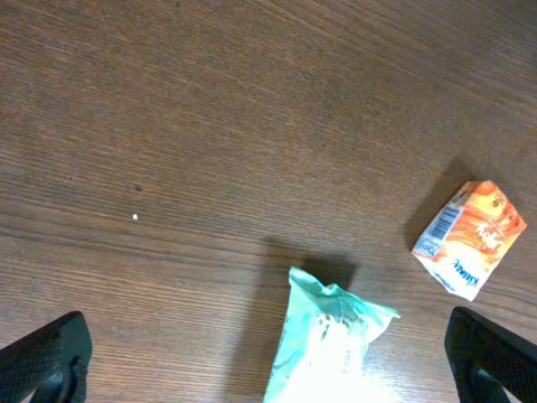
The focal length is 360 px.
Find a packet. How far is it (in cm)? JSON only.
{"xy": [464, 242], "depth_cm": 25.6}
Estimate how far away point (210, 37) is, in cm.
21.2
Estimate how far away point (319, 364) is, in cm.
21.6
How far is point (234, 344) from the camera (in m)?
0.244
